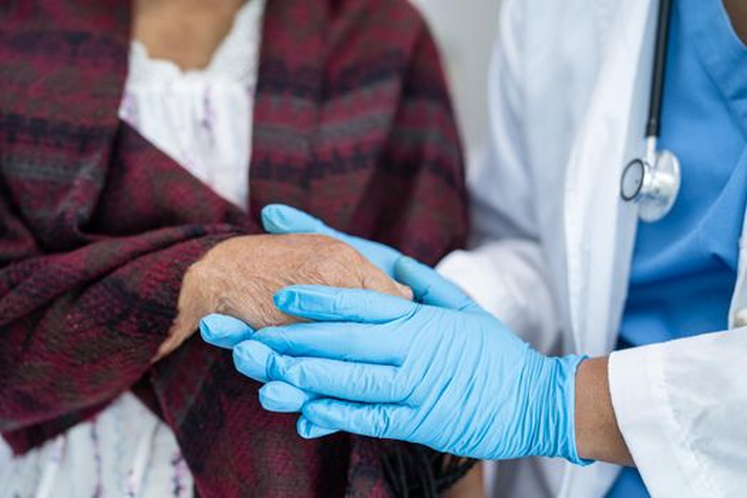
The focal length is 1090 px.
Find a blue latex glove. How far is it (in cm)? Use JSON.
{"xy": [416, 372], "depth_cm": 62.7}
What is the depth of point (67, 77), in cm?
77.2
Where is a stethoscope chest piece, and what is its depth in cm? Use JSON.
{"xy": [652, 185], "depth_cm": 69.2}
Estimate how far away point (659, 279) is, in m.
0.728
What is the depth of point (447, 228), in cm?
83.6
